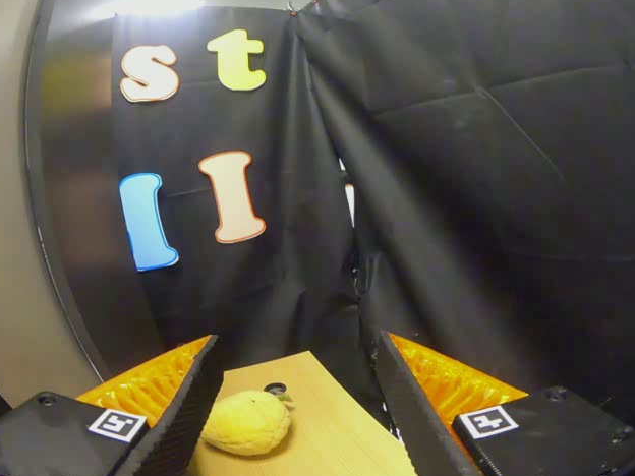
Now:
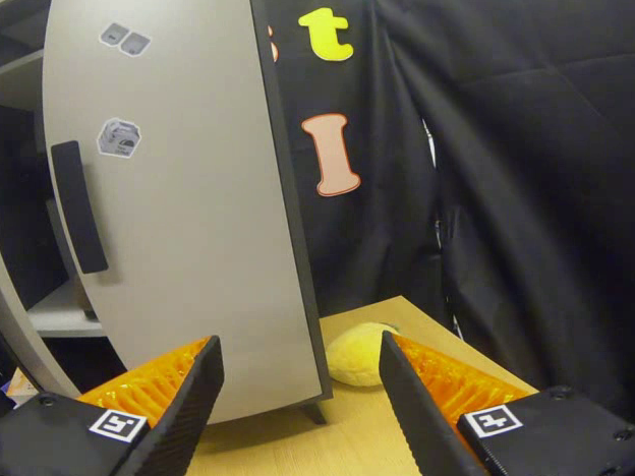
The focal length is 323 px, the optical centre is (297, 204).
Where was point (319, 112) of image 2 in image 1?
[219, 149]
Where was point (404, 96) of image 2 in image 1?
[318, 128]
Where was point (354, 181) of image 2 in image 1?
[258, 226]
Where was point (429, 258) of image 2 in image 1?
[346, 309]
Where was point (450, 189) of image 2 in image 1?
[367, 233]
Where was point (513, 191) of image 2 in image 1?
[434, 240]
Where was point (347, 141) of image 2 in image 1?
[250, 182]
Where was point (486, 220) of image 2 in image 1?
[404, 271]
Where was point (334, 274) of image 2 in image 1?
[239, 323]
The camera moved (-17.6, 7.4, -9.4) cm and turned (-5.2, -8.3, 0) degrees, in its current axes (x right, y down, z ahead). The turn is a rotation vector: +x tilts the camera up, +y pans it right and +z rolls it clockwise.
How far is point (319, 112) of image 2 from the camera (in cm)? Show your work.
Match in image 1: (219, 149)
Lens distortion: too large to triangulate
Depth ~ 107.0 cm
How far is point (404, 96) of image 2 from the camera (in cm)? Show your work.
Match in image 1: (318, 128)
Lens distortion: too large to triangulate
Depth ~ 109.5 cm
